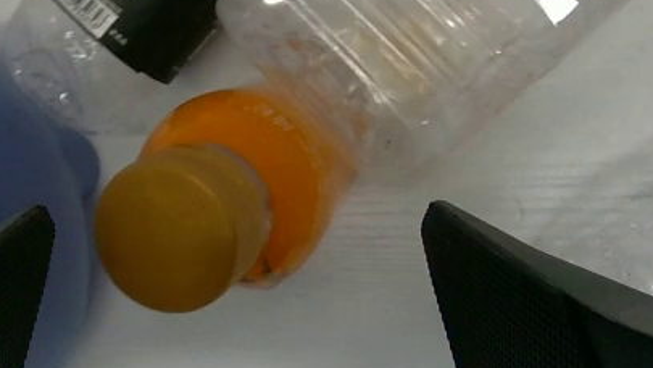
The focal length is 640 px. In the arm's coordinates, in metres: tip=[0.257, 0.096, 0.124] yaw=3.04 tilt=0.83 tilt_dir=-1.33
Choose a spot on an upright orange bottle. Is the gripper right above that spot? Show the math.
Upright orange bottle: at (207, 207)
Going straight down, the gripper lands at: (243, 200)
Gap right in the picture ≈ -0.006 m
Gap up in the picture ≈ -0.001 m
Picture right, in the arm's axes = (cos(yaw), sin(yaw)) = (cos(3.04), sin(3.04)) = (-0.995, 0.101)
Picture up, in the arm's axes = (-sin(yaw), cos(yaw)) = (-0.101, -0.995)
Move = gap right × picture right + gap up × picture up = -0.006 × (-0.995, 0.101) + (-0.001) × (-0.101, -0.995) = (0.006, 0.000) m
Target = tip + move = (0.257, 0.096) + (0.006, 0.000) = (0.263, 0.096) m
Distance to move = √(0.006² + 0.000²) = 0.006 m
Lined up (within 0.02 m)? 0.006 < 0.02, so yes
